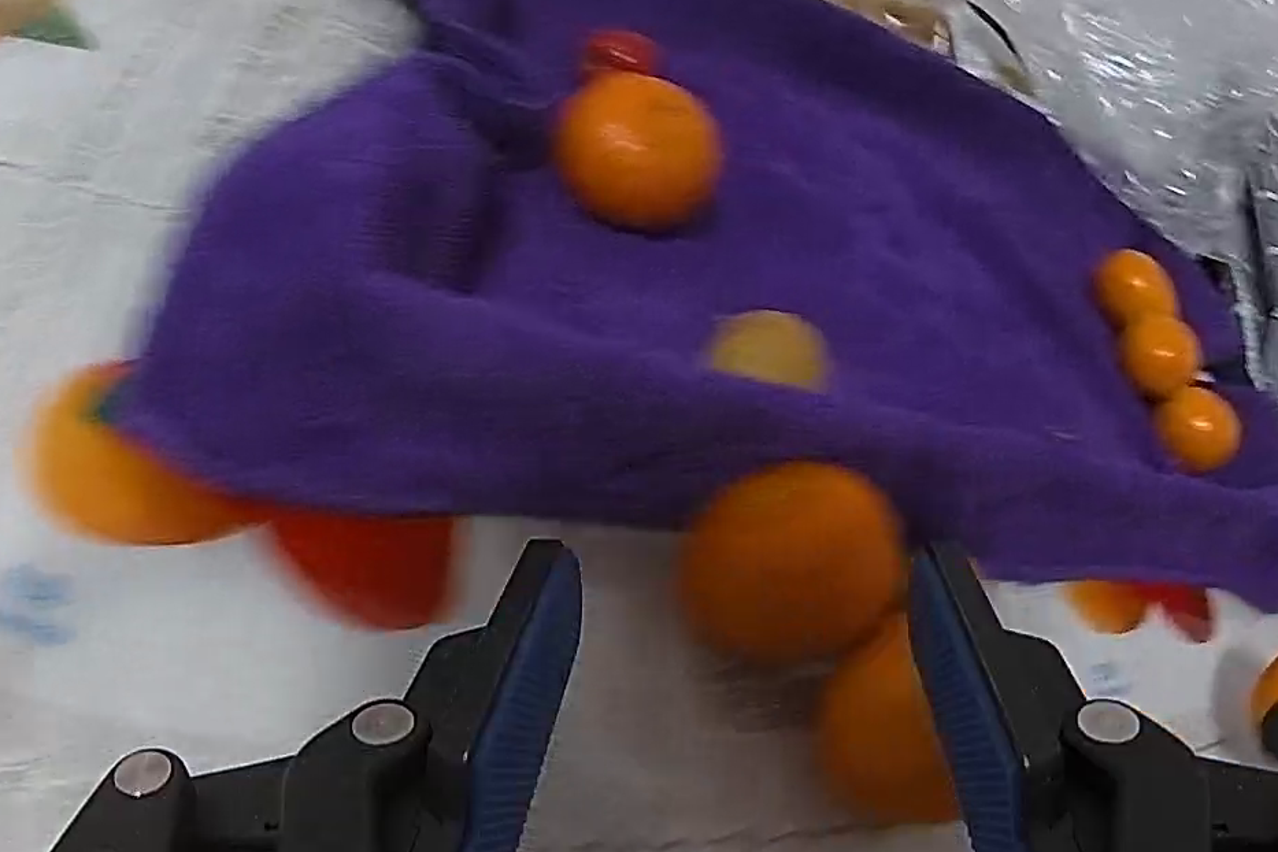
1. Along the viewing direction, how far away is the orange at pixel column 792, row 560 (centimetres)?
Approx. 13.9 centimetres
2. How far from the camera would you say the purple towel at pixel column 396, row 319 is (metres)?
Approx. 0.124 metres
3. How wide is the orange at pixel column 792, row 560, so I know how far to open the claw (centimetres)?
Approx. 4.2 centimetres
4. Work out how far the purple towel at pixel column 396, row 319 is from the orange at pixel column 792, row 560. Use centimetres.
Approx. 7.6 centimetres
